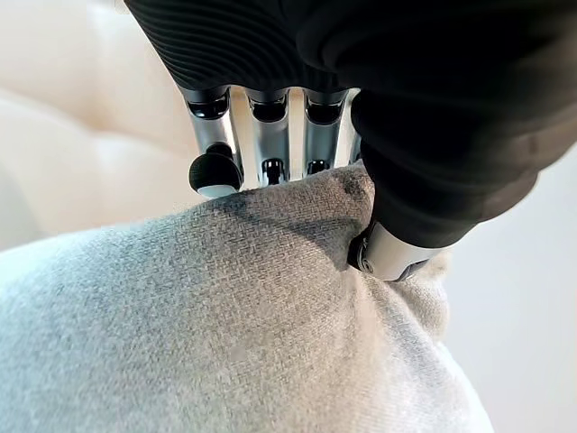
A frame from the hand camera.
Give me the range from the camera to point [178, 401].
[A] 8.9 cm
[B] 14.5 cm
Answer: A
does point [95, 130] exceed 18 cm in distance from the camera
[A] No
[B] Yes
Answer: B
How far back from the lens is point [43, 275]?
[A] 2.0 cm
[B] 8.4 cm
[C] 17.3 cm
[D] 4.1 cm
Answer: B
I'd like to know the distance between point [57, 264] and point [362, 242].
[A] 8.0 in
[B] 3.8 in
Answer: B
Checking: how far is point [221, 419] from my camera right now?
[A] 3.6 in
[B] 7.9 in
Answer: A
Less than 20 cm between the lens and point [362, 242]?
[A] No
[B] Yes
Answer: B
